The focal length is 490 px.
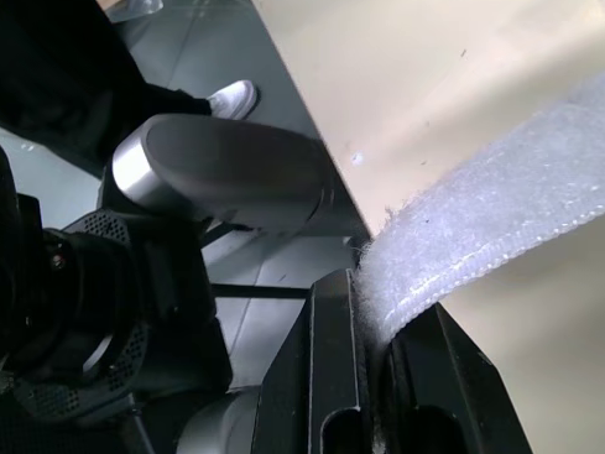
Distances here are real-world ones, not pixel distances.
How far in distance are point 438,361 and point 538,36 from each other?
0.476 ft

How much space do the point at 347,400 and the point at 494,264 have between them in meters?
0.027

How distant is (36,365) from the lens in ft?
0.760

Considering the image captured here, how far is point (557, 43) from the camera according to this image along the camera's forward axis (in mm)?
161

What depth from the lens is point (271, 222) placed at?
1.389 ft

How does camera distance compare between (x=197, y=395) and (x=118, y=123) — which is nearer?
(x=197, y=395)

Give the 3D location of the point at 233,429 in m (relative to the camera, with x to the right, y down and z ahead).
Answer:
(-0.037, 0.110, 0.259)

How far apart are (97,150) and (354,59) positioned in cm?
72.7

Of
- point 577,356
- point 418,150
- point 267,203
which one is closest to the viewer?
point 577,356

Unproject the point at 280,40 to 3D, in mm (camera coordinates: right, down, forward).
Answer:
(-9, -81, 214)

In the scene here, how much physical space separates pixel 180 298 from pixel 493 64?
21.7 centimetres

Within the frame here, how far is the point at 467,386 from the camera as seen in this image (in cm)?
6.4

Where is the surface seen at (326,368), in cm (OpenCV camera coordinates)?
(0.3, 2.0, 6.7)

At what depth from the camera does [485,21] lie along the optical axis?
17.4 centimetres

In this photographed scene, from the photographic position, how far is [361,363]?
6.7 centimetres

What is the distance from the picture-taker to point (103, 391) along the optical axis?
0.855ft

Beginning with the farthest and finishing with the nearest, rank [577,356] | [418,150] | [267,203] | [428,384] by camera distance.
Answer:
[267,203], [418,150], [577,356], [428,384]

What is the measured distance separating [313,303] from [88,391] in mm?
231

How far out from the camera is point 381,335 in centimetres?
7.1

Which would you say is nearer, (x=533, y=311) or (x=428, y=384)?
(x=428, y=384)

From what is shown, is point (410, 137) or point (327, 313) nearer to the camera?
point (327, 313)

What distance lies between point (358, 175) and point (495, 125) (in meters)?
0.051

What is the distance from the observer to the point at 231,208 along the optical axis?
0.389 meters
